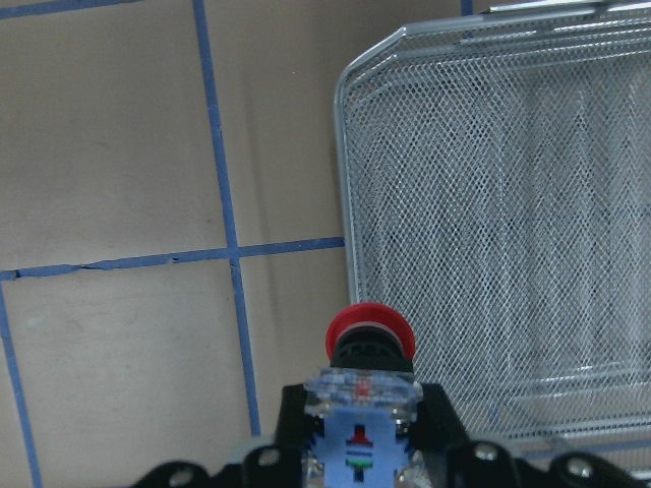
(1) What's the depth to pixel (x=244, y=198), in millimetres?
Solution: Estimated at 444mm.
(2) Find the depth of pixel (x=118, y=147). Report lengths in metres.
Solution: The depth is 0.44m.
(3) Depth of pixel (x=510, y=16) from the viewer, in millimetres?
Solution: Looks like 246mm.
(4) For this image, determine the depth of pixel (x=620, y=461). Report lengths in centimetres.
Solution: 47cm from the camera.
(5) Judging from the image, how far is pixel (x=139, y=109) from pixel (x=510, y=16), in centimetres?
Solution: approx 33cm
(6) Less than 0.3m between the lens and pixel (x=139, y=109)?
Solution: no
